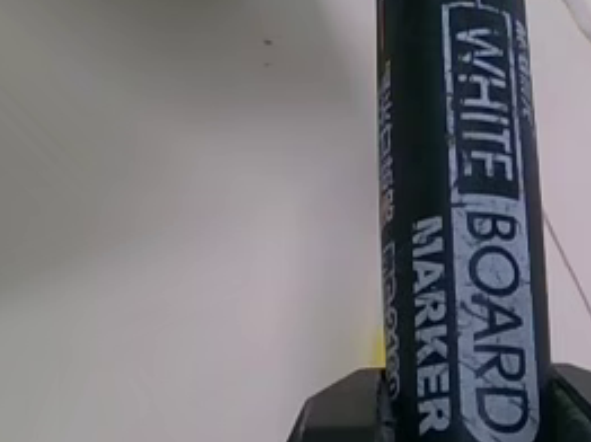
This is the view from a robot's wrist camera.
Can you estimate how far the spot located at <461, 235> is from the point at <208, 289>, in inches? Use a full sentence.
The direct distance between the point at <208, 289> and the spot located at <461, 235> works out to 4.4 inches.

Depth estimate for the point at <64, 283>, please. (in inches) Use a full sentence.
From the lens, the point at <64, 283> is about 6.9 inches away.

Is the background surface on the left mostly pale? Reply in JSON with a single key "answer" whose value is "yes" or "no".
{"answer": "yes"}

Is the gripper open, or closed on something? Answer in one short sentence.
The gripper appears to be closed on the object between its fingers.

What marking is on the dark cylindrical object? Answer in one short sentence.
It has the words "WHITE BOARD MARKER" printed along it in large capital letters.

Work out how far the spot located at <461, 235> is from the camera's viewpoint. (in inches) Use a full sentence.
In camera coordinates, the spot located at <461, 235> has a depth of 3.6 inches.

